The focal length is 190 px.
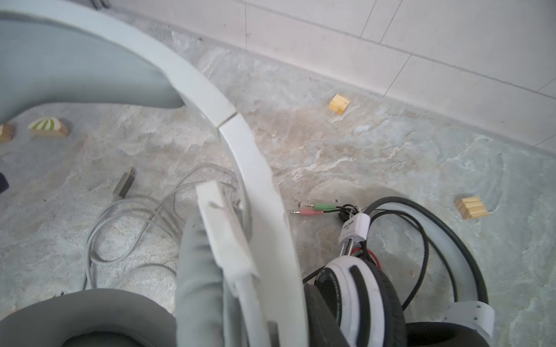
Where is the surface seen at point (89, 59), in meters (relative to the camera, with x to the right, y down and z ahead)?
(-0.057, -0.038, 0.063)

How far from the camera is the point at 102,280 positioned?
246mm

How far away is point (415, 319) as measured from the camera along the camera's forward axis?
0.251 m

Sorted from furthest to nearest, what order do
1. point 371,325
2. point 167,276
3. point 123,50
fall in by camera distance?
1. point 167,276
2. point 371,325
3. point 123,50

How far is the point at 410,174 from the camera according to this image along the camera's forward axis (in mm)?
337

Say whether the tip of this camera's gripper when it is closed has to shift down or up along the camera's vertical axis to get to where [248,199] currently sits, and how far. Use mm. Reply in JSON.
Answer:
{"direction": "up", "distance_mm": 46}

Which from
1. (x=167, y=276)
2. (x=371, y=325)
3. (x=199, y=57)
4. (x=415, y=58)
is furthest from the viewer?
(x=199, y=57)

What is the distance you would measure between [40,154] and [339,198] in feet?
1.576

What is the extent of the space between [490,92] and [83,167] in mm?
713

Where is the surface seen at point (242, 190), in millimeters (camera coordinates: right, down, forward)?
(-9, 2, 69)

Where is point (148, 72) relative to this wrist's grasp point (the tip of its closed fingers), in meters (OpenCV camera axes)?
(-0.039, -0.087, -0.028)

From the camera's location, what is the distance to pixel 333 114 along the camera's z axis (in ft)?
1.249

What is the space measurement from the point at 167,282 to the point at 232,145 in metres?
0.252

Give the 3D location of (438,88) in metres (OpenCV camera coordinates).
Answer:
(0.339, -0.181, 0.386)

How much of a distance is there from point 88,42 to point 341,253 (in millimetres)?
272

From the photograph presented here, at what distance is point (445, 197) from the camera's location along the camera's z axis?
324 mm

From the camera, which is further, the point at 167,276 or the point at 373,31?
the point at 373,31

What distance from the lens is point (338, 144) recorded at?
0.353m

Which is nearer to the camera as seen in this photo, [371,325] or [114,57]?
[114,57]

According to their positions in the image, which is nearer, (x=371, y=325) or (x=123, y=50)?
(x=123, y=50)

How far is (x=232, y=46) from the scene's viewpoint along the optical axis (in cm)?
45.6

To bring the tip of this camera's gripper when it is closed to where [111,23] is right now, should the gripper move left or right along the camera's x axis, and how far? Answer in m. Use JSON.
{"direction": "left", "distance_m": 0.049}

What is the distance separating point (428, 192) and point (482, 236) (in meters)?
0.093

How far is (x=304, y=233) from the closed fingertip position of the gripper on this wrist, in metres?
0.199

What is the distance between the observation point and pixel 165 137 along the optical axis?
0.337 m

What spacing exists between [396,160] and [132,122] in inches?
18.62

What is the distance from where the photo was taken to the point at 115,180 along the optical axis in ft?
0.987
